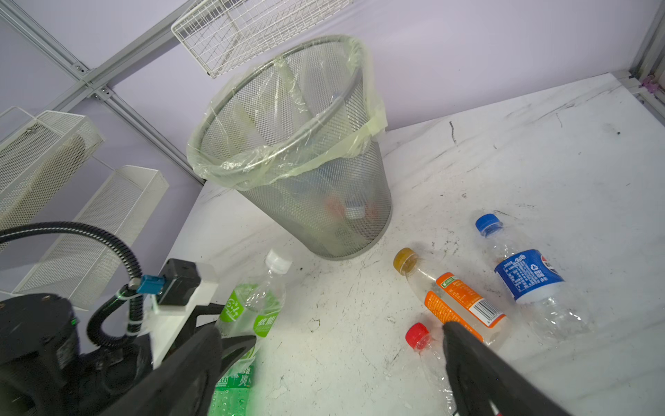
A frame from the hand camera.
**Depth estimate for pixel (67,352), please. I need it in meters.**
0.18 m

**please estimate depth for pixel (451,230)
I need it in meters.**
0.40 m

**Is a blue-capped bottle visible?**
yes

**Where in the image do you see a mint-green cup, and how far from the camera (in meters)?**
no mint-green cup visible

